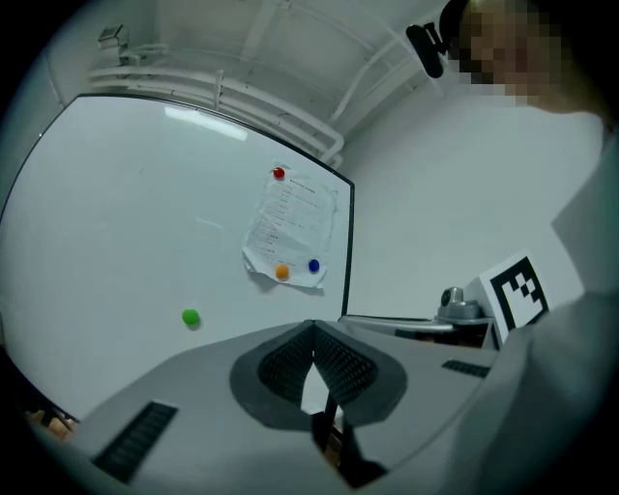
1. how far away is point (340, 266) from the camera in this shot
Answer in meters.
Approximately 0.398 meters.
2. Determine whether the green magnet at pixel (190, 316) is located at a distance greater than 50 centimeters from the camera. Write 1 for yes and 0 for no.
0
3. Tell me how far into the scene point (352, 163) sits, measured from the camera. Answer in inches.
Estimated at 65.2 inches.
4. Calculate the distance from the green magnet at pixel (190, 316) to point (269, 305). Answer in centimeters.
About 14.8 centimeters apart.
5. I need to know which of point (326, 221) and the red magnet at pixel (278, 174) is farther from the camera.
Point (326, 221) is further.
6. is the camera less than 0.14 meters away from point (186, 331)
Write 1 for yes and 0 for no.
0
